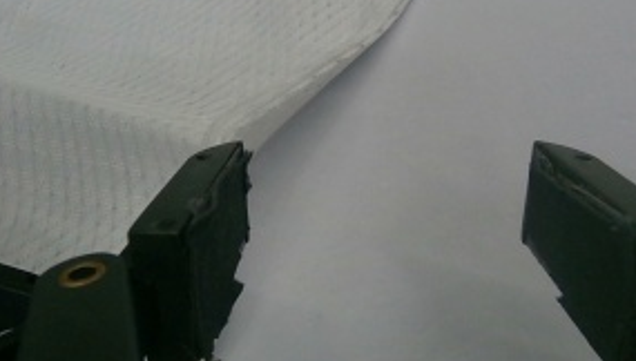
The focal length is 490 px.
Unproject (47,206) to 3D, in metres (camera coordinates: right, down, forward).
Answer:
(-0.098, 0.009, 0.182)

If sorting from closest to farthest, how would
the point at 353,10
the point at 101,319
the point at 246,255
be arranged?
the point at 101,319, the point at 246,255, the point at 353,10

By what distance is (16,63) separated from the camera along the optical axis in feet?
0.73

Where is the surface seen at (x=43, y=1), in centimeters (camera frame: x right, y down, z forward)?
(-13.8, -9.1, 24.5)

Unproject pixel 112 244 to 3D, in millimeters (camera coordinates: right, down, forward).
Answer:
(-70, 21, 171)

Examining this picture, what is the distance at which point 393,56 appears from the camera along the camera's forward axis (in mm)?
191

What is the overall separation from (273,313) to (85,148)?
9.8 centimetres

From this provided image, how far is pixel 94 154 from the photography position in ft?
0.61

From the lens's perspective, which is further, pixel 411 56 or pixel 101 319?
pixel 411 56

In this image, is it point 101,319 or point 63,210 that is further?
point 63,210

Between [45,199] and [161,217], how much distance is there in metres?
0.13

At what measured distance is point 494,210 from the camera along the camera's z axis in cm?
15.6

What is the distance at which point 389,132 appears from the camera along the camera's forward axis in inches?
6.89

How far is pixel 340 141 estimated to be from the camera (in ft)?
0.58

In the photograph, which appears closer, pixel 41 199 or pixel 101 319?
pixel 101 319

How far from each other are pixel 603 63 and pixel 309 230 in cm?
12.6

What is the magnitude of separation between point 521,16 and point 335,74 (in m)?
0.08

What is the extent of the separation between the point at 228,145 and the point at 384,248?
7.2 cm

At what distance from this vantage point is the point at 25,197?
18.6cm

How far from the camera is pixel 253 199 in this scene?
6.78 inches

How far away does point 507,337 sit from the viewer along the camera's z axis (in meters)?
0.14

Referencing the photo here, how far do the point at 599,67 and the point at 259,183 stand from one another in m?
0.13

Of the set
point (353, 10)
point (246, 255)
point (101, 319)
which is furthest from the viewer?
point (353, 10)
